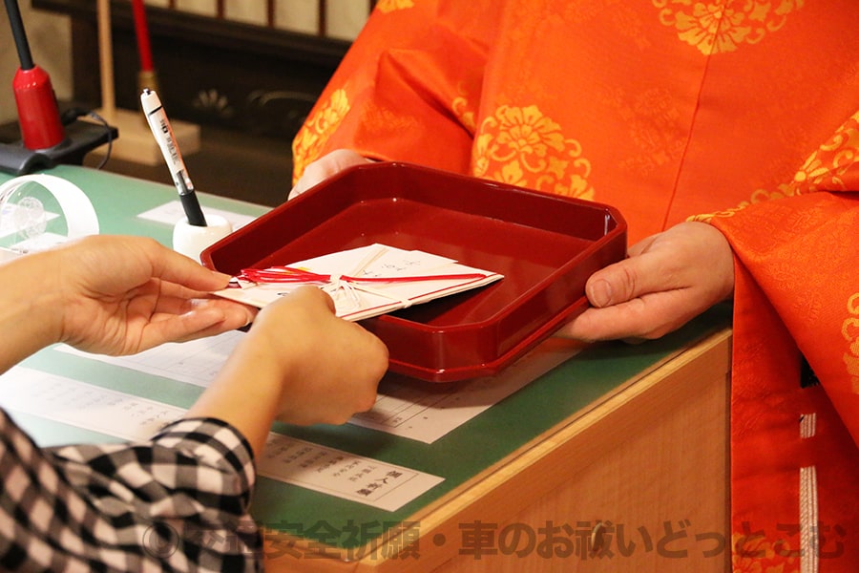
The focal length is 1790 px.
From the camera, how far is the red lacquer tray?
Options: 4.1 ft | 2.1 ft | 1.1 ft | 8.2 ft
4.1 ft

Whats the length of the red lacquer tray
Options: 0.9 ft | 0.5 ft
0.9 ft

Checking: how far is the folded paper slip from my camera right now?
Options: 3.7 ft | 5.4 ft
3.7 ft

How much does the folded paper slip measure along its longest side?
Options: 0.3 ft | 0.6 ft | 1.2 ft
0.6 ft

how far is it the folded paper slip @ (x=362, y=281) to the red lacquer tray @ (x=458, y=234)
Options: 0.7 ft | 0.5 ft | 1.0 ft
0.5 ft

